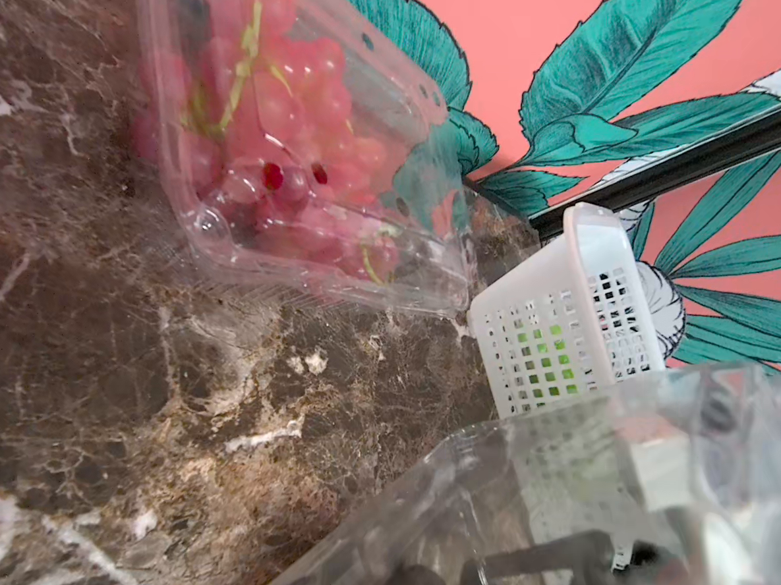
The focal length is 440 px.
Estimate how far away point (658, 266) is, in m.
0.586
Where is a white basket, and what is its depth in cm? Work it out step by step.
Pixel: (561, 318)
Edges: (539, 251), (584, 392)
Apparent size = √((584 - 539)² + (392 - 251)²) = 148 px
Actual size ≈ 10.1 cm
Depth = focal length · actual size / apparent size = 440 · 10.1 / 148 = 30.0 cm
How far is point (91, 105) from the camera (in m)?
0.174
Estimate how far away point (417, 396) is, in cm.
30.5
